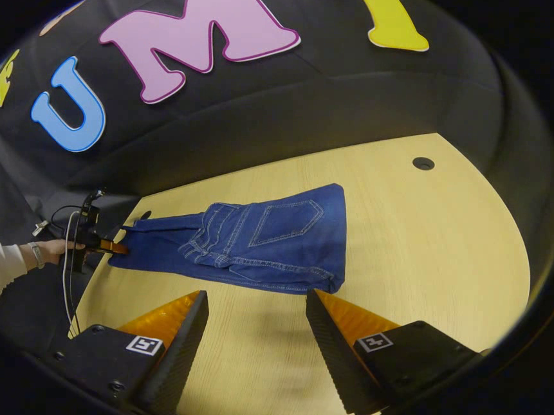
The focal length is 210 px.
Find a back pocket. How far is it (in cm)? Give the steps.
Position in the image: (290, 219)
Edge pixels: (257, 227), (323, 211)
Apparent size = √((323 − 257)² + (227 − 211)²) = 68 px
Actual size ≈ 12.7 cm
Distance = focal length × actual size ÷ apparent size = 210 × 12.7 ÷ 68 = 39.2 cm
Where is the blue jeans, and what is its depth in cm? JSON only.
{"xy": [267, 246], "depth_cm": 34.0}
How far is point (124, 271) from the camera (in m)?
0.481
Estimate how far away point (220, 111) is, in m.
0.422
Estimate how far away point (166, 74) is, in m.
0.334
